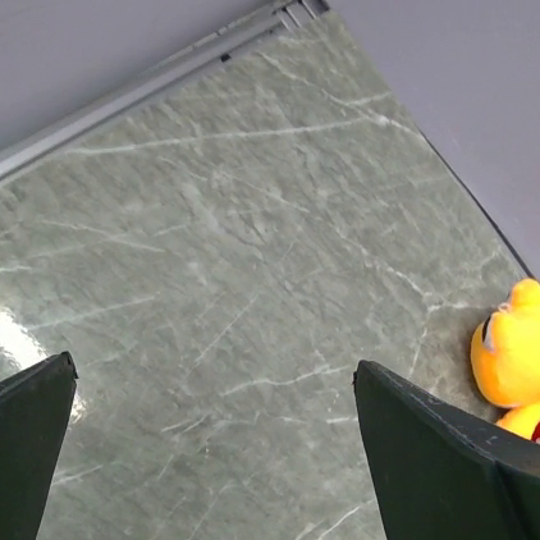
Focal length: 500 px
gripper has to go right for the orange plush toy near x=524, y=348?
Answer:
Yes
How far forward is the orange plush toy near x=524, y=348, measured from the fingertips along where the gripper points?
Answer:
Roughly 7.5 in
